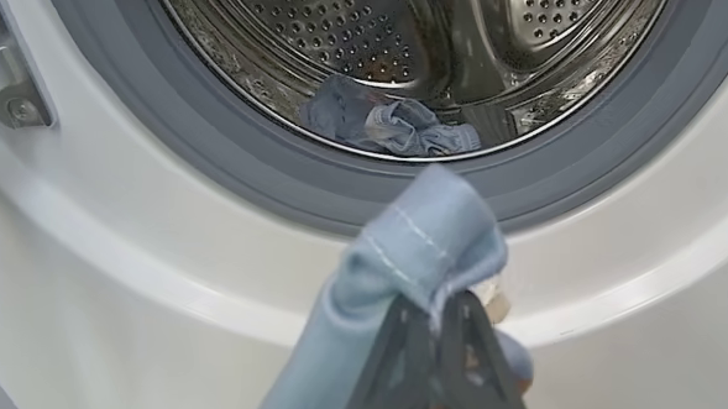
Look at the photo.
| the surface at [244, 282] camera range | 37.2 centimetres |
| depth of the surface at [168, 240] | 35.7 centimetres |
| the surface at [591, 145] vs the surface at [474, 67] closest | The surface at [591, 145] |
